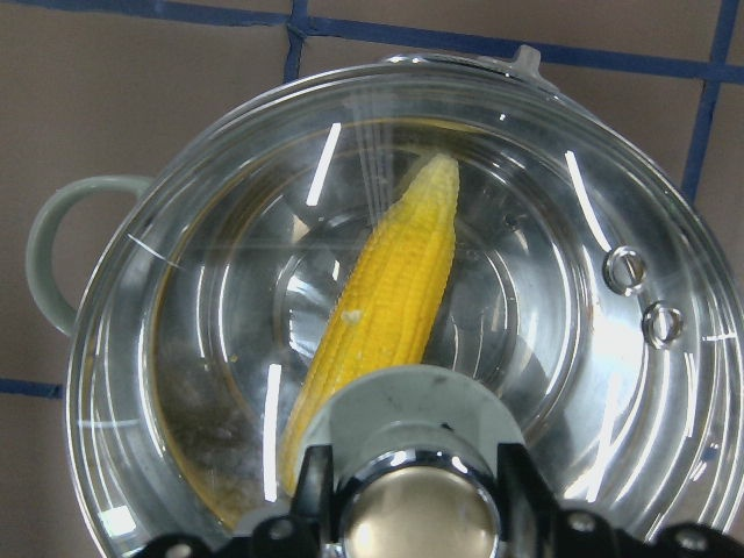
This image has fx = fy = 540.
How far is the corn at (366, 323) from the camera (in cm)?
25.3
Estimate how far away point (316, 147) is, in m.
0.212
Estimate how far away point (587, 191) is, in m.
0.203
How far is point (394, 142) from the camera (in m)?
0.218
